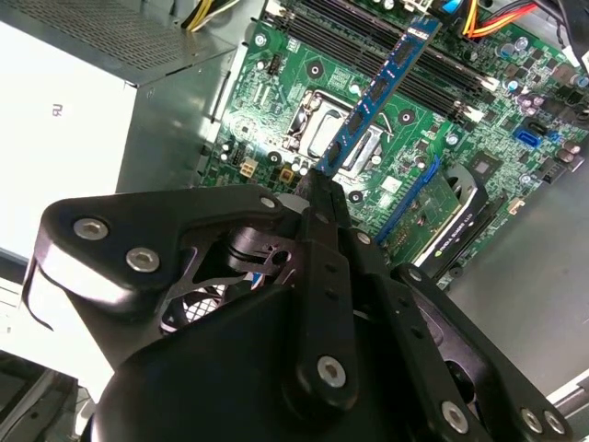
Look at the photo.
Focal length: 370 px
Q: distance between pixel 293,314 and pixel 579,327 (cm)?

21 cm

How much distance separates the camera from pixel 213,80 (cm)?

24 cm

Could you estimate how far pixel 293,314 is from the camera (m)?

0.08 m

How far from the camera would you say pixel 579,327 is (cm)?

20 cm

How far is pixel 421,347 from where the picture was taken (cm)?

8 cm

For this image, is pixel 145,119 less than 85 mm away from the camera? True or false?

false

